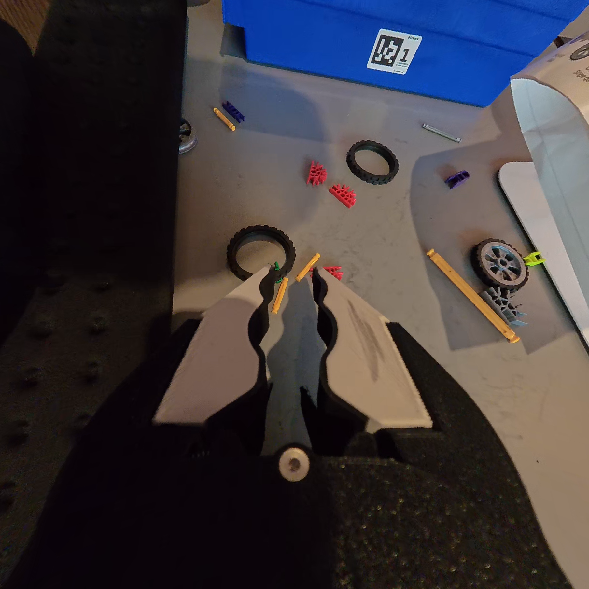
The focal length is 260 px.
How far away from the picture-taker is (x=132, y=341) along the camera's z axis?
0.424 ft

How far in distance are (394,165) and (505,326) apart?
0.503 ft

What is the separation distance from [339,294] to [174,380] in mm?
69

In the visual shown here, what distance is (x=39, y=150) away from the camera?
0.518ft

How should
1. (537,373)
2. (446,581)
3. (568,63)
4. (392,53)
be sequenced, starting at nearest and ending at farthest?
1. (446,581)
2. (568,63)
3. (537,373)
4. (392,53)

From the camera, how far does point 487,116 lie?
11.38 inches

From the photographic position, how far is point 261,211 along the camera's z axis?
0.195 m

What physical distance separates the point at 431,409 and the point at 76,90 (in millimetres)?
269

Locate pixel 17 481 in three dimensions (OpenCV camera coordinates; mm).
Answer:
(-108, 73, 102)

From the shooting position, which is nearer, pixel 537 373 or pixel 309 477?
pixel 309 477

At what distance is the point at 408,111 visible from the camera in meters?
0.268

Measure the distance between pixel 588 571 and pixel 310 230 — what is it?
254 mm

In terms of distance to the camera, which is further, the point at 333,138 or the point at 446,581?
the point at 333,138

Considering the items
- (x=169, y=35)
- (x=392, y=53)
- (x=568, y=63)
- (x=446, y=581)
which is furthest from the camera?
(x=392, y=53)

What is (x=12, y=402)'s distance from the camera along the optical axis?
0.112 m

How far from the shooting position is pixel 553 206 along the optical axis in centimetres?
16.7

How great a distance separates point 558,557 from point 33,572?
23.2 centimetres

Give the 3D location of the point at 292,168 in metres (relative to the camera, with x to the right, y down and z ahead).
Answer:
(-0.001, -0.103, 0.215)

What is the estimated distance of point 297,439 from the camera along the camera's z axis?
143mm

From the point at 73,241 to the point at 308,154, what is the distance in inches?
7.02

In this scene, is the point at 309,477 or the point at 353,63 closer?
the point at 309,477

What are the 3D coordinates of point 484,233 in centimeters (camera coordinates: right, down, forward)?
(16.2, -5.2, 22.2)

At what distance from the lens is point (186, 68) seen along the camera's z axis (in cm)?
23.9
